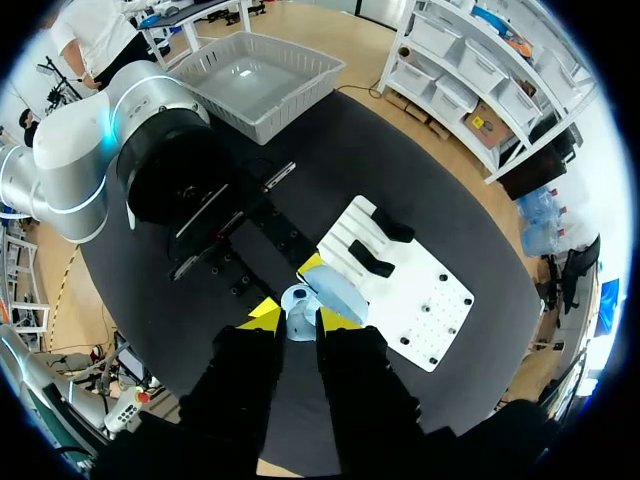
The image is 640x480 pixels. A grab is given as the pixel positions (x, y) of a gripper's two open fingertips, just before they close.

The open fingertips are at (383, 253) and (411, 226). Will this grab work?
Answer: Yes

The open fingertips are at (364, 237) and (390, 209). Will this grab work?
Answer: Yes

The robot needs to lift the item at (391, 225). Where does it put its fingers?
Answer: [[378, 241], [394, 218]]

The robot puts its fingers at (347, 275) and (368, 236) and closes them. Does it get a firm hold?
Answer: Yes

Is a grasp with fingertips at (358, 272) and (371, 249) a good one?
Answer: Yes

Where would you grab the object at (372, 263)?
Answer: [[357, 272], [373, 249]]

